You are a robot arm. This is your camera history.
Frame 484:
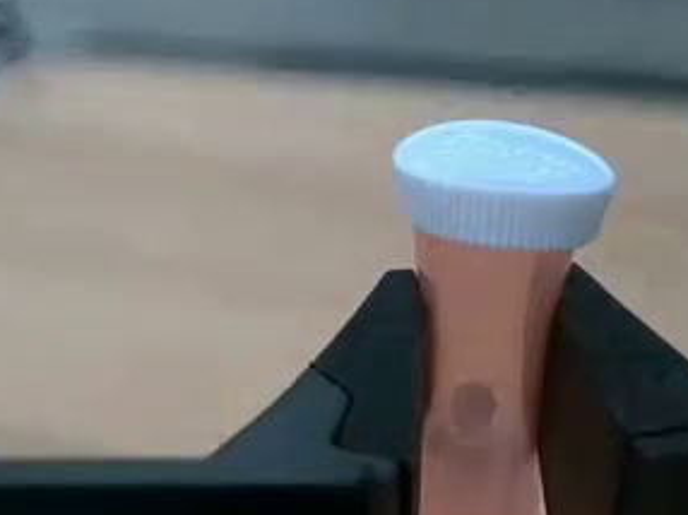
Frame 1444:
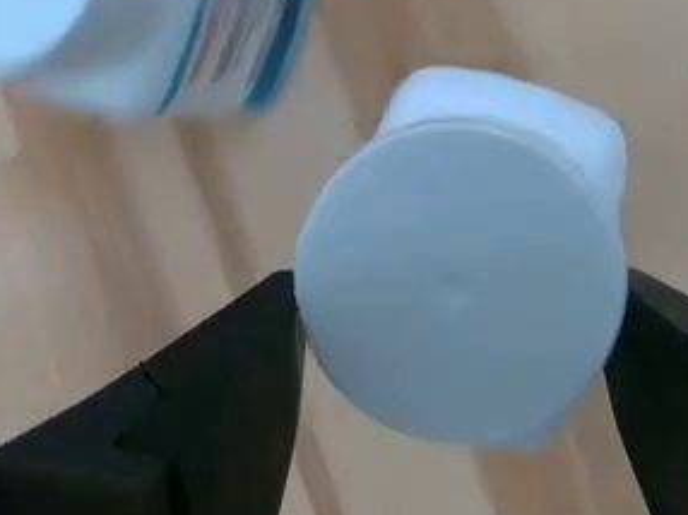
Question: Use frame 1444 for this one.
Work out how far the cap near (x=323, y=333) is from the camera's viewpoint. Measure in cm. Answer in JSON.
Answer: {"result_cm": 9.3}

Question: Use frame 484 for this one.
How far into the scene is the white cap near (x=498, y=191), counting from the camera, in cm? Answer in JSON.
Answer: {"result_cm": 8.8}

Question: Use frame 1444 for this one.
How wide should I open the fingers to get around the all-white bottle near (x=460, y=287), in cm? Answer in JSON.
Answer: {"result_cm": 3.7}

